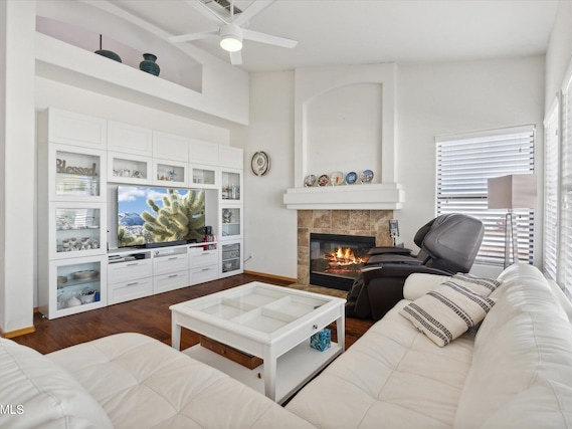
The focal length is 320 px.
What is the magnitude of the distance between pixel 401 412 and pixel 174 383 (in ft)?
2.86

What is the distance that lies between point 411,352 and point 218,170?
3912 millimetres

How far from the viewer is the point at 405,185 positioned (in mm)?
4171

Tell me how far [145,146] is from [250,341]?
316 centimetres

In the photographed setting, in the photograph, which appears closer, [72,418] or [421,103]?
[72,418]

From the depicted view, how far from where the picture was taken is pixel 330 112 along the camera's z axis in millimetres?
4637

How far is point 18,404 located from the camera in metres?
0.66

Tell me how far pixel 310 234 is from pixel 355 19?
9.05ft

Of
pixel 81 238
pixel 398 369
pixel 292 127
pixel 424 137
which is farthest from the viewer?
pixel 292 127

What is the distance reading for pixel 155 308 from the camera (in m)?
3.55

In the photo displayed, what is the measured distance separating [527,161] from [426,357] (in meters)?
2.98

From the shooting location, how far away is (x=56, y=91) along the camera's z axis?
3434mm

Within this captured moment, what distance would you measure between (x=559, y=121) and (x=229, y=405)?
294 cm

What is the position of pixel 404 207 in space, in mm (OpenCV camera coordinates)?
(1505, -89, 4170)

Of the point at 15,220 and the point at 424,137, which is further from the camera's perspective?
the point at 424,137

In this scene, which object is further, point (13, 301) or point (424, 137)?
point (424, 137)

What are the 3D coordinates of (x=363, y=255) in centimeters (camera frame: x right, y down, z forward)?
(105, 56, 443)

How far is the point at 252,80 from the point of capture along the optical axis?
5232mm

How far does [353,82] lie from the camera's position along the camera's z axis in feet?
14.4

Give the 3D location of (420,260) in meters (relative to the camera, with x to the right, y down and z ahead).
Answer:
(1.33, 0.46, 3.24)

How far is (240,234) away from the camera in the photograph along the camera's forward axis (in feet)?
17.6

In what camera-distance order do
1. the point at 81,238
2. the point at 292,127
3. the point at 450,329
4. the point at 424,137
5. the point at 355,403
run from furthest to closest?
the point at 292,127 → the point at 424,137 → the point at 81,238 → the point at 450,329 → the point at 355,403

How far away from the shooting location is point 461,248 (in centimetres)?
301
